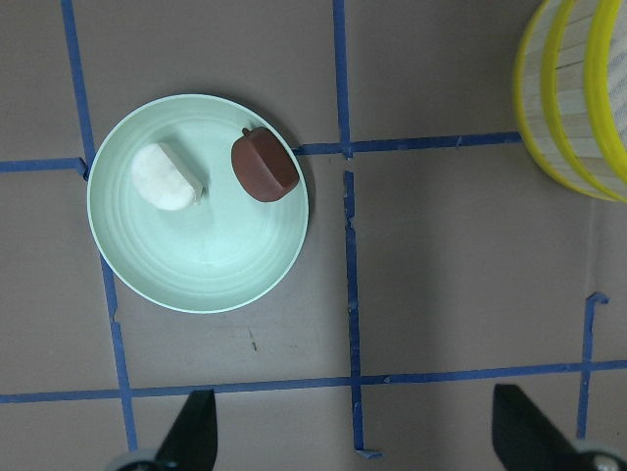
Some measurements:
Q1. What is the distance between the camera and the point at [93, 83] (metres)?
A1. 0.414 metres

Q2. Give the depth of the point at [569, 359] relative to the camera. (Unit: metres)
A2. 0.472 metres

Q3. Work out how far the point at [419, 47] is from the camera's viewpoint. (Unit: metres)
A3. 0.410 metres

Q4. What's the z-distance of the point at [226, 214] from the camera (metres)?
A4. 0.437 metres

